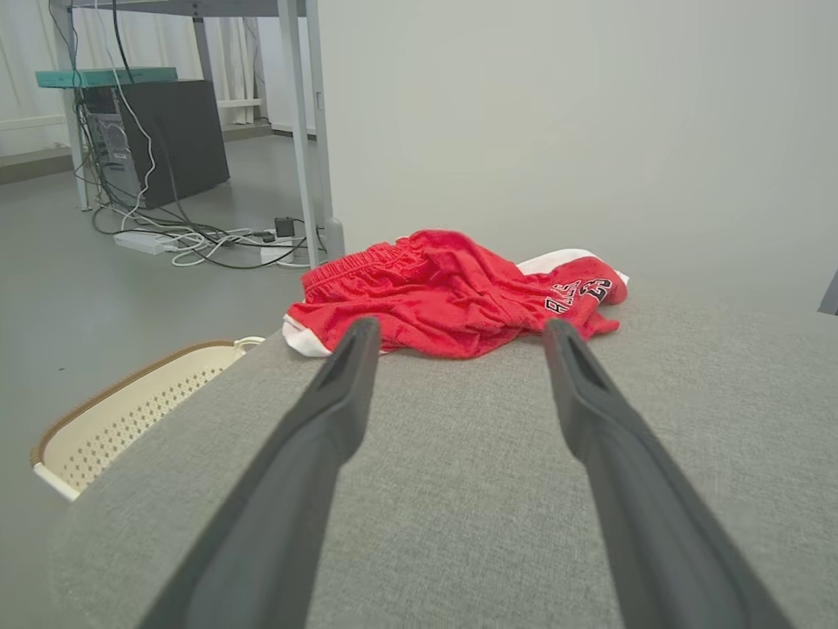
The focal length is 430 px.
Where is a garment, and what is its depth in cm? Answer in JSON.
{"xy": [449, 293], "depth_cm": 39.9}
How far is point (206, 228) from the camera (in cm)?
162.1
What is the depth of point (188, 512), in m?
0.232
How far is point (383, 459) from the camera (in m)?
0.252
